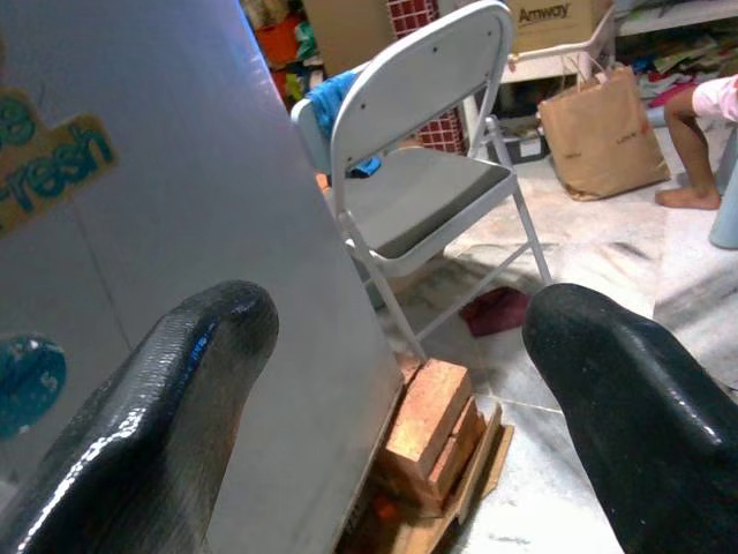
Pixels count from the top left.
What's the distance from my viewpoint to the bricks @ <432, 432>? I need it in millimetres. Use a full sentence.
=> The bricks @ <432, 432> have a depth from the camera of 761 millimetres.
depth of the spot at pixel <405, 74>
I need it in millimetres. Use a full sentence.
=> The camera depth at the spot at pixel <405, 74> is 705 millimetres.
What's the camera's distance to the spot at pixel <482, 27>? I need it in millimetres. Use a full sentence.
=> The spot at pixel <482, 27> appears at a camera distance of 758 millimetres.
Who is nearer to the camera, the spot at pixel <121, 109> or the spot at pixel <611, 268>? Use a full sentence.
=> Of the spot at pixel <121, 109> and the spot at pixel <611, 268>, the camera is closer to the spot at pixel <121, 109>.
In this image, which is closer: the spot at pixel <245, 383> or the spot at pixel <368, 334>? Use a full sentence.
=> Comparing how far the spot at pixel <245, 383> and the spot at pixel <368, 334> are from the camera, the nearer is the spot at pixel <245, 383>.
Give the 3D distance separating the bricks @ <432, 432> and the spot at pixel <482, 27>. I need it in millimetres. Use a full sentence.
=> Going straight from the bricks @ <432, 432> to the spot at pixel <482, 27> covers 661 millimetres.
Kindly provide the distance between the spot at pixel <245, 383> and the spot at pixel <611, 268>. I need it in millimetres. Use a full sentence.
=> A straight line from the spot at pixel <245, 383> to the spot at pixel <611, 268> would be 1217 millimetres long.
